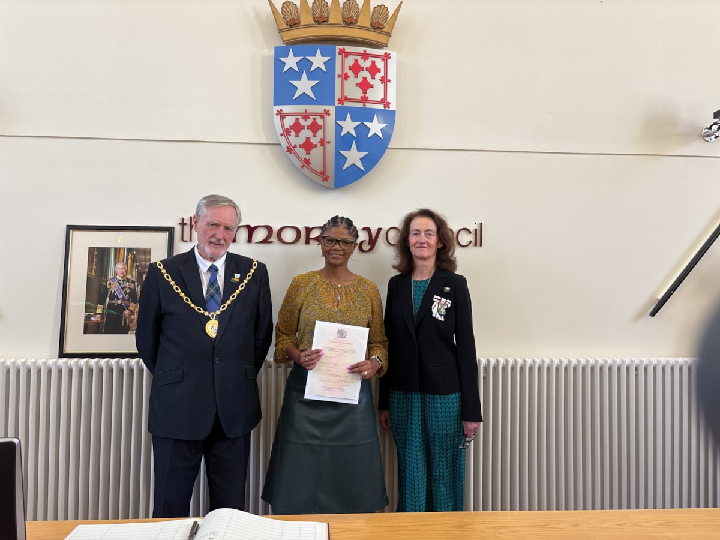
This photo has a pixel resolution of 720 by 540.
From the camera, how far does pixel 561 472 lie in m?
2.72

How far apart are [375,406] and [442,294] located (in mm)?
813

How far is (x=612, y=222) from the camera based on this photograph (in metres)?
2.91

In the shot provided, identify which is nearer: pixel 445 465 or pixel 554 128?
pixel 445 465

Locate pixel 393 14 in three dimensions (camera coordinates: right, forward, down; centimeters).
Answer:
(20, 266, -147)

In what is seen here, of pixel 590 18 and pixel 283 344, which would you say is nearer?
pixel 283 344

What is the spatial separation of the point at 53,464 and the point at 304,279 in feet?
5.61

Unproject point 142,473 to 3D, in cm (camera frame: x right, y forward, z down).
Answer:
(-119, 252, 111)

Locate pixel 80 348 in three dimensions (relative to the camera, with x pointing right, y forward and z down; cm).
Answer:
(-156, 258, 44)

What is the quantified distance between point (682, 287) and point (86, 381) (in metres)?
3.61

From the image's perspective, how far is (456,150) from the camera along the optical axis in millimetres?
2824

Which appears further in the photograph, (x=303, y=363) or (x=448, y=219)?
(x=448, y=219)

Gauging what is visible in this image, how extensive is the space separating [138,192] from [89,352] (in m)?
0.94

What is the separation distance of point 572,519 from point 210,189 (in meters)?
2.37

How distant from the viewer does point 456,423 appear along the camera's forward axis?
2316 mm

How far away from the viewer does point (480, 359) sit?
2.66 m

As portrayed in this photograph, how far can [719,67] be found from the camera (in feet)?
9.75

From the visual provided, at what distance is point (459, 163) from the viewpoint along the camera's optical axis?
282cm

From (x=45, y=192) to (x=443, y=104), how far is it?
2.39 meters

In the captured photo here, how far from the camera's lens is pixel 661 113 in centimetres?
294

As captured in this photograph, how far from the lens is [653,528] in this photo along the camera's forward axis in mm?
1034
